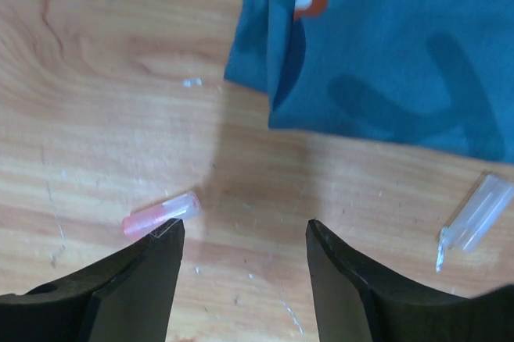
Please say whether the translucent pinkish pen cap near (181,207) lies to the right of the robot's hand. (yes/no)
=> no
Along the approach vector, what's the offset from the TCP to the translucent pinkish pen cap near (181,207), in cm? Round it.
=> approximately 2 centimeters
